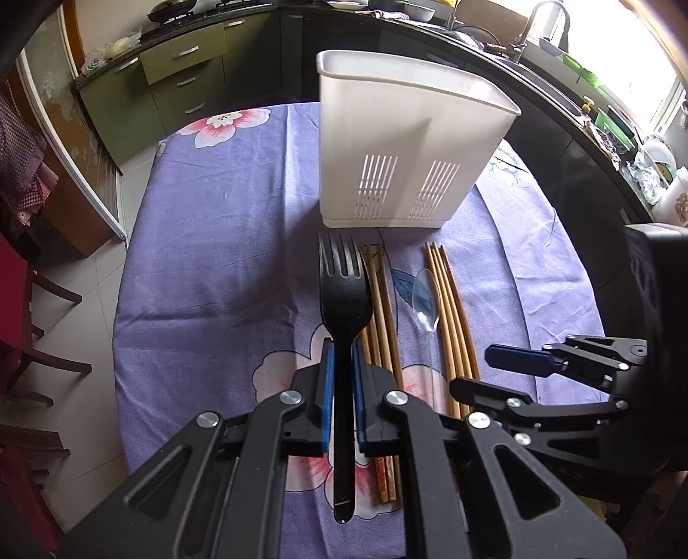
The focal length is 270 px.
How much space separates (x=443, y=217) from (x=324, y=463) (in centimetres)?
24.8

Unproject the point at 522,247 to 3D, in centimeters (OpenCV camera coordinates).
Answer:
(22.6, -4.4, 27.3)

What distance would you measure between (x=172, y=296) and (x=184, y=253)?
0.047m

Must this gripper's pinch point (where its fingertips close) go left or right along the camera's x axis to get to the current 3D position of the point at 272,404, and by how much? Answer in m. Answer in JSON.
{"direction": "left", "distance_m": 0.022}

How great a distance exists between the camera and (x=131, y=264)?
8.76 inches

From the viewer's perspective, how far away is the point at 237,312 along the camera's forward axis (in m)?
0.213

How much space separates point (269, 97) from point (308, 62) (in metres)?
0.513

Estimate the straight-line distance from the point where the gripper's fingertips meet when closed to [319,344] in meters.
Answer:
0.083

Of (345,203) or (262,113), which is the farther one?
(262,113)

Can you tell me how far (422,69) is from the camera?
0.486 feet

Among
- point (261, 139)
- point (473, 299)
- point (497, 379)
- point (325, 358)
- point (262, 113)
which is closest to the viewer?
point (325, 358)

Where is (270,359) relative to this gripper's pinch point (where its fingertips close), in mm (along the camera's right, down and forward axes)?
(-57, 27, 70)

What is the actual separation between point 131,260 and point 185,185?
11.3cm

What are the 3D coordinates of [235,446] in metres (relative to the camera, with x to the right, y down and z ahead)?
(-0.032, 0.049, 0.063)

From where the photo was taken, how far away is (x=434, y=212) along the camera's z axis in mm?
239

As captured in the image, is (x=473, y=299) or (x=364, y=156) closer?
(x=364, y=156)

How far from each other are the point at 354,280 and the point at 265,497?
0.347 ft

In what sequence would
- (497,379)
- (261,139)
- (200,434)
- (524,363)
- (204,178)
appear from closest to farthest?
(200,434) → (524,363) → (497,379) → (204,178) → (261,139)

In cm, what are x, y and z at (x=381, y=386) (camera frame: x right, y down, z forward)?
(1.4, 3.7, 8.8)

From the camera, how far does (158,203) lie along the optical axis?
259 mm

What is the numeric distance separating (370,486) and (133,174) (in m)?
1.934

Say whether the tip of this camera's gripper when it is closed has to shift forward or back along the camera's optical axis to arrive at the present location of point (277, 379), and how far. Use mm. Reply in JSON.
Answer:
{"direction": "forward", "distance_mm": 64}

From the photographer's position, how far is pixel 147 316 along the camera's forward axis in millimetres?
202

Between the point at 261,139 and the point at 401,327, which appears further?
the point at 261,139

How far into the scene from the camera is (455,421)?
0.071 m

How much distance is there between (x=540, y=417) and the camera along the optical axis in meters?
0.083

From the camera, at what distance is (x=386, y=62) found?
0.144 m
